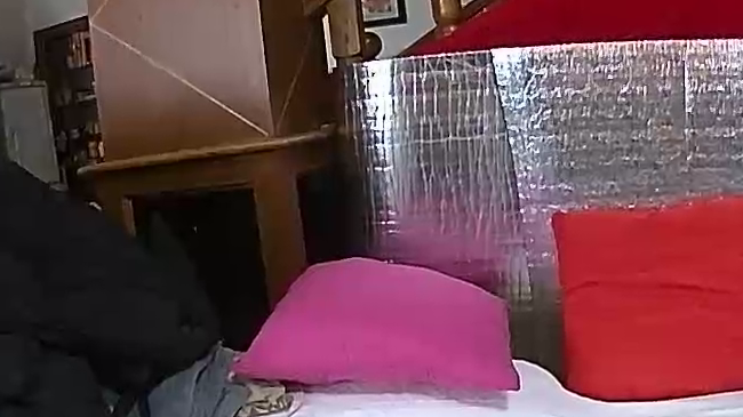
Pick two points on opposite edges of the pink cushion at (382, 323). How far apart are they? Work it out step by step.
Physical span ≈ 35.8 cm
Endpoints: (269, 317), (508, 330)
Apparent span = √((508 - 269)² + (330 - 317)²) = 239 px
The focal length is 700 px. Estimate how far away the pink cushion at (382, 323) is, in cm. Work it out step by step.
Depth = focal length × physical span / apparent span = 700 × 35.8 / 239 = 104.9 cm
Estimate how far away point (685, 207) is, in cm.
123.1
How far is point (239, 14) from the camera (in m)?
1.17
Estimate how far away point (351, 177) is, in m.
1.40
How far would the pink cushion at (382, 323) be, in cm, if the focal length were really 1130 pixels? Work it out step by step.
Depth = focal length × physical span / apparent span = 1130 × 35.8 / 239 = 169.3 cm
